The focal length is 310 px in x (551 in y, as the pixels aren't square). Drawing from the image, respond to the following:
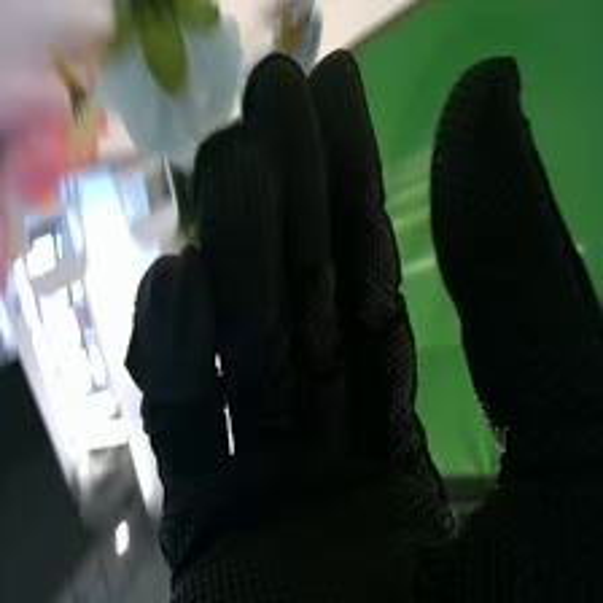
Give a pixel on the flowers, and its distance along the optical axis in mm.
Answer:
[181,82], 104 mm

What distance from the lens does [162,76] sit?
0.338 ft

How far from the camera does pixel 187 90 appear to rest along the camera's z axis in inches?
4.13

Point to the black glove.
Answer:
(297,405)
